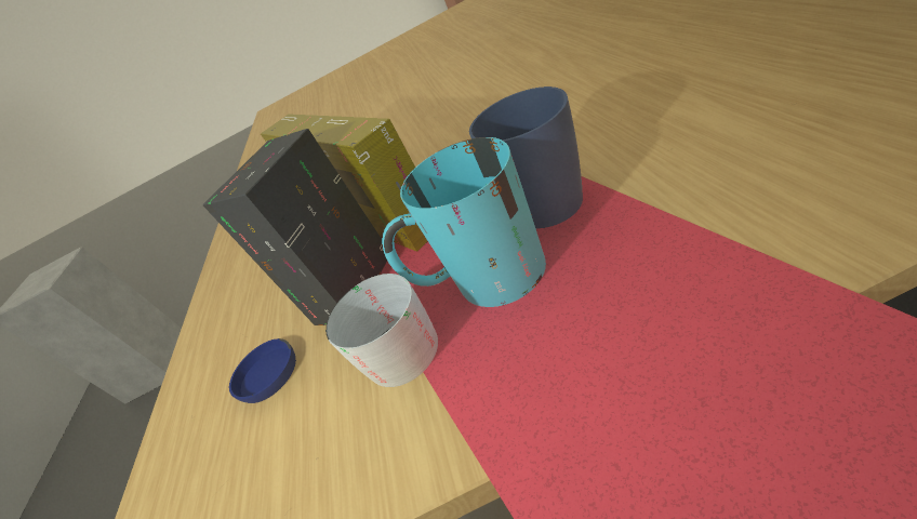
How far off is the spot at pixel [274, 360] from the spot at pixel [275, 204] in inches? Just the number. 7
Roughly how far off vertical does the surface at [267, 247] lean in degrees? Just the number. 0
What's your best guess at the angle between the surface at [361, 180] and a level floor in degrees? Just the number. 90
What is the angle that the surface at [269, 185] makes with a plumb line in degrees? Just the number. 0
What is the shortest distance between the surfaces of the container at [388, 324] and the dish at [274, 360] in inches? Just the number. 3
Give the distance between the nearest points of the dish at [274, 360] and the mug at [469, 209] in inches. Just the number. 6
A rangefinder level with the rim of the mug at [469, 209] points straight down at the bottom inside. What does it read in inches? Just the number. 4
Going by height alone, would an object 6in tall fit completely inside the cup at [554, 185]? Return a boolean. False
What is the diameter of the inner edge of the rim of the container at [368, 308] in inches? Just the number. 3
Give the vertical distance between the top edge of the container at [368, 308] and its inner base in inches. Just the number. 2
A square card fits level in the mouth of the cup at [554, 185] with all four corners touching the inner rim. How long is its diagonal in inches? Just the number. 3
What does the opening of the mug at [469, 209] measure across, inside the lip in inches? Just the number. 4
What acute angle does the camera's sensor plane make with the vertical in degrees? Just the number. 37
